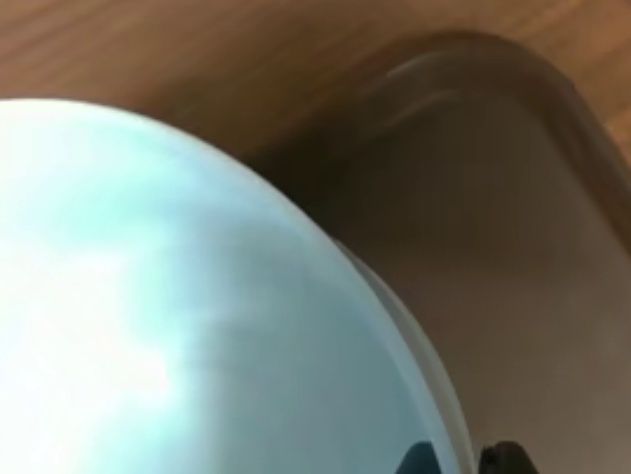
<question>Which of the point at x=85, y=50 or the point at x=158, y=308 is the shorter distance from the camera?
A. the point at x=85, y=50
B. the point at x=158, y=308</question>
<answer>B</answer>
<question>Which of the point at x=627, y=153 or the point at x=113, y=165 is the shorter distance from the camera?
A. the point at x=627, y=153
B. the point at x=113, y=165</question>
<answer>B</answer>
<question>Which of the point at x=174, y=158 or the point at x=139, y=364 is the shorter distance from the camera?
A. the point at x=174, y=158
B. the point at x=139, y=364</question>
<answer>A</answer>
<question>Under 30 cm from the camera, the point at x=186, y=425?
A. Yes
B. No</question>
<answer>A</answer>
